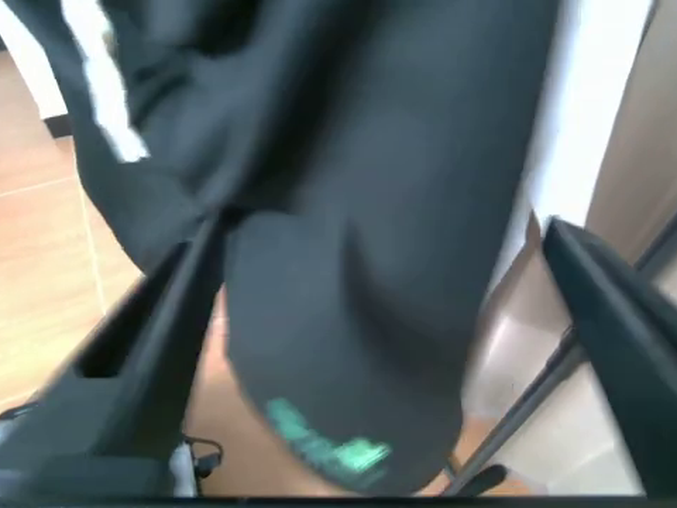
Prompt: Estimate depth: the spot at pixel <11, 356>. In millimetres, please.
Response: roughly 1221 mm

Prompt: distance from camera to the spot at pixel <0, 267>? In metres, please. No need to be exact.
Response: roughly 1.40 m

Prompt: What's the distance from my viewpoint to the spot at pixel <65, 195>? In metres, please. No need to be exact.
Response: roughly 1.61 m

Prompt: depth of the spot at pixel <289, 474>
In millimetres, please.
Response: roughly 1059 mm

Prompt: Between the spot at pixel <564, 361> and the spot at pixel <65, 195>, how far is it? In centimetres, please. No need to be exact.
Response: roughly 170 cm

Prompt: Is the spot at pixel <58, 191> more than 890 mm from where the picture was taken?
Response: yes

